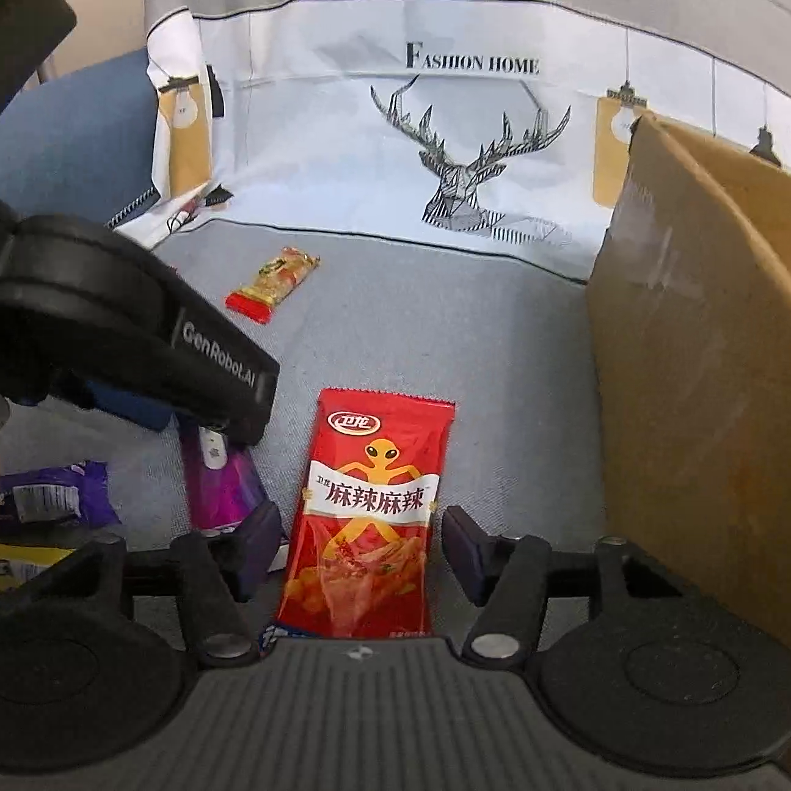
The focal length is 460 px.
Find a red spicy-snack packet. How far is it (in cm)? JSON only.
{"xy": [372, 504], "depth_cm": 15.3}
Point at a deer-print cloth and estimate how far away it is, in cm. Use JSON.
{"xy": [459, 156], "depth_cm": 37.7}
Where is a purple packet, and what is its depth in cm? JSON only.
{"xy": [220, 479], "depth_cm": 18.2}
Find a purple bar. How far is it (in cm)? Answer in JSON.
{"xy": [55, 495], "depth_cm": 16.3}
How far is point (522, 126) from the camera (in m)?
0.34
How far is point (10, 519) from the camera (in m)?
0.15
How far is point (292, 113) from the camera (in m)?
0.39
